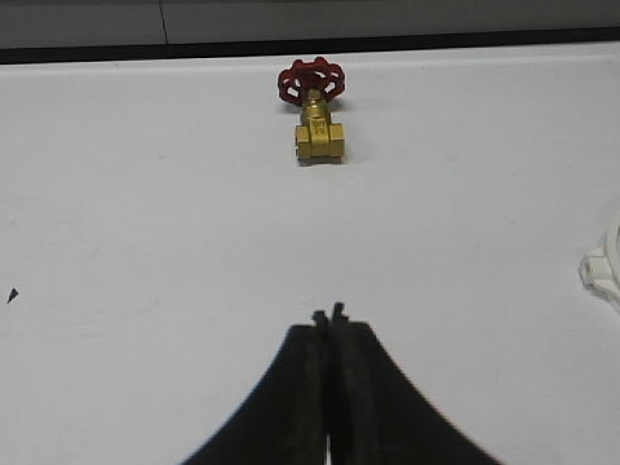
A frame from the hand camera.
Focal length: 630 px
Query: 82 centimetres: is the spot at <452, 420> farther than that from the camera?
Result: no
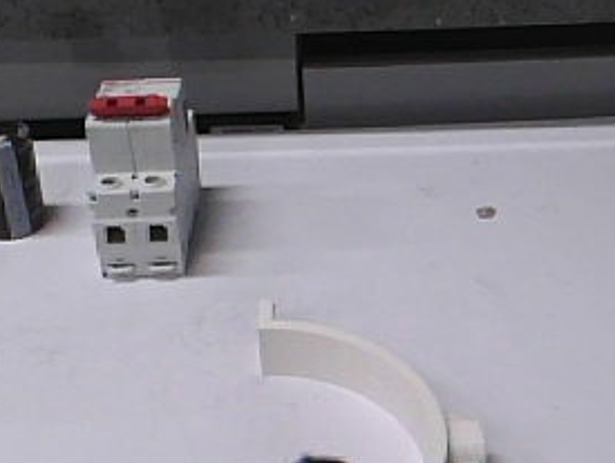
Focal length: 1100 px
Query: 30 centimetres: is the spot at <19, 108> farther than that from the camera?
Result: yes
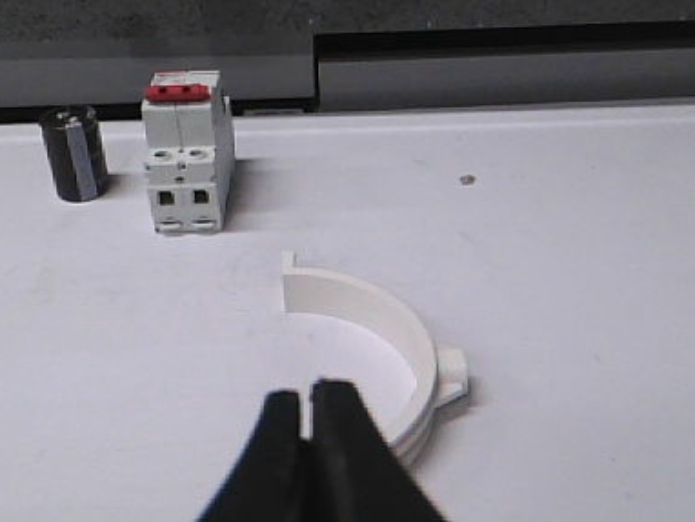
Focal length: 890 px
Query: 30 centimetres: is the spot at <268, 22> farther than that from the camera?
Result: yes
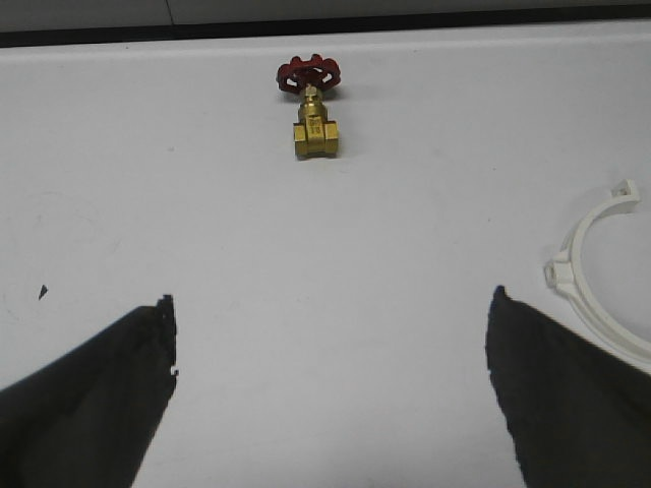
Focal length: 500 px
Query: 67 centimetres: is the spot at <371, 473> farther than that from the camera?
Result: no
